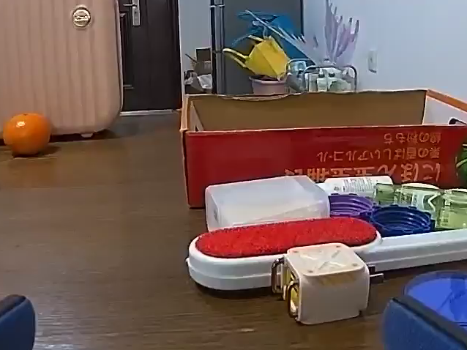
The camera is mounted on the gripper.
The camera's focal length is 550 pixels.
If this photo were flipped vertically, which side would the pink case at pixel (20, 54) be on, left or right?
left

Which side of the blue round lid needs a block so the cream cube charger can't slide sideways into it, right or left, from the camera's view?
left

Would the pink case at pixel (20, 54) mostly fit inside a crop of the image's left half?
yes

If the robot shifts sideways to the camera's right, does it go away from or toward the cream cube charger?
toward

